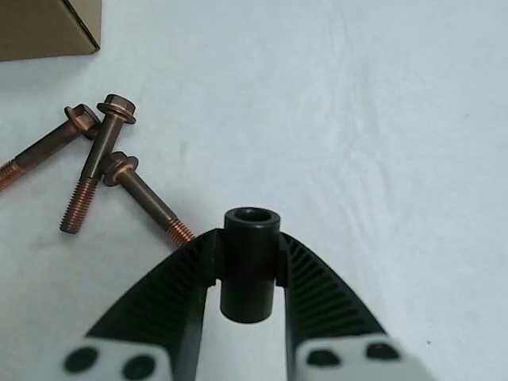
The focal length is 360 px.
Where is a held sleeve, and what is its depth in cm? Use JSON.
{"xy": [252, 270], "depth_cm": 12.6}
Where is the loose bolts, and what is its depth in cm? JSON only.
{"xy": [94, 166], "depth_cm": 18.4}
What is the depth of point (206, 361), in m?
0.170
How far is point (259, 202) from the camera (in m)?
0.190
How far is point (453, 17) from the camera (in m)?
0.218
